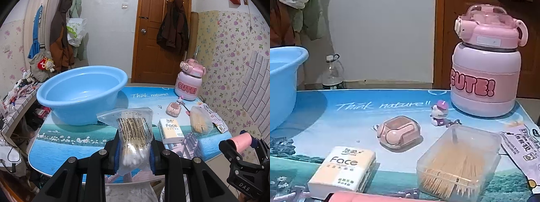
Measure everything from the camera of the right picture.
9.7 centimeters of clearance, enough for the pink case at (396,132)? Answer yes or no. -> Yes.
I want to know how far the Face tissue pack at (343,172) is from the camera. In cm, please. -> 22.0 centimeters.
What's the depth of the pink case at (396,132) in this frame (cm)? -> 28.2 centimeters.
